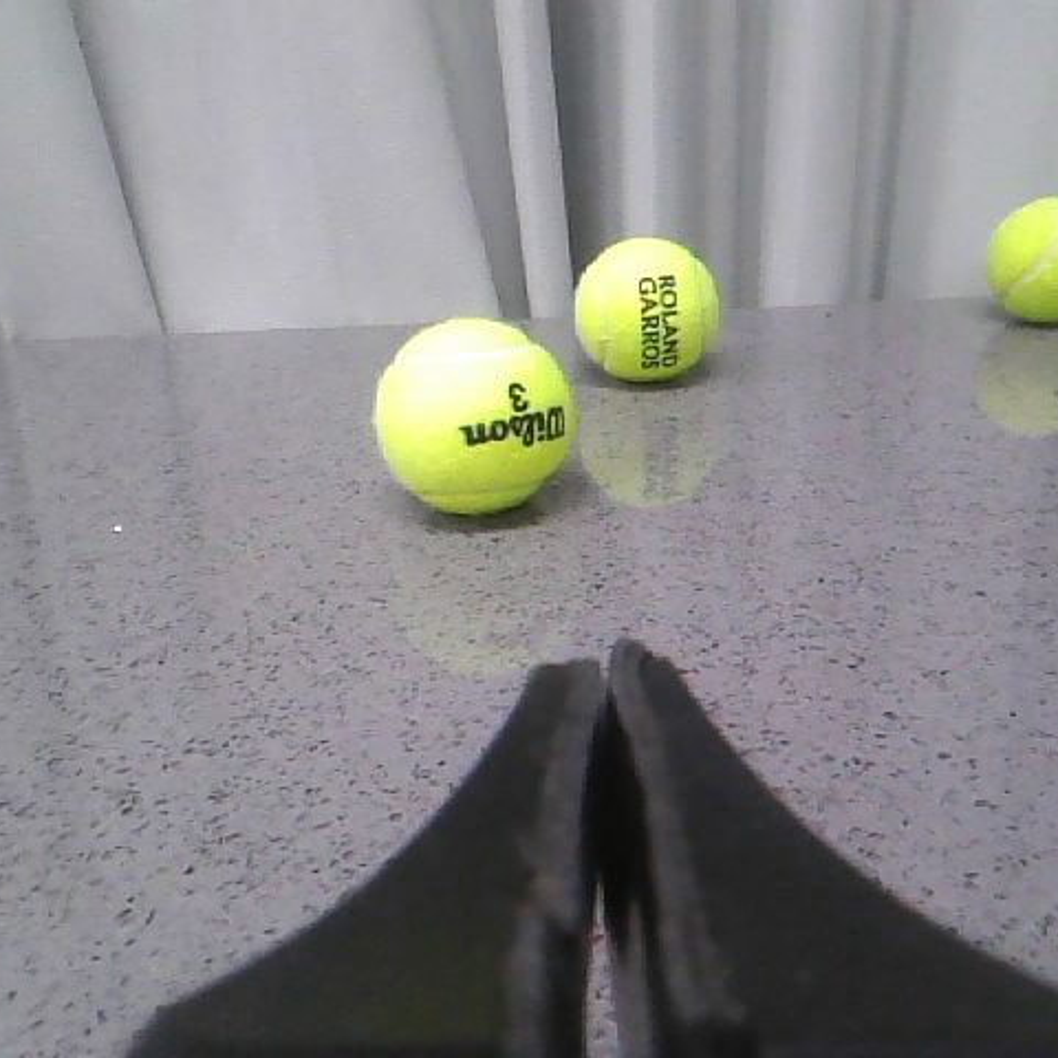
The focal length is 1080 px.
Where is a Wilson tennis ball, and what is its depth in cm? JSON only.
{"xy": [474, 406], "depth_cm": 34.6}
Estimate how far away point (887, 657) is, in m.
0.287
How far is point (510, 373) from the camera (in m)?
0.353
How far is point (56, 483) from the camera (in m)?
0.428
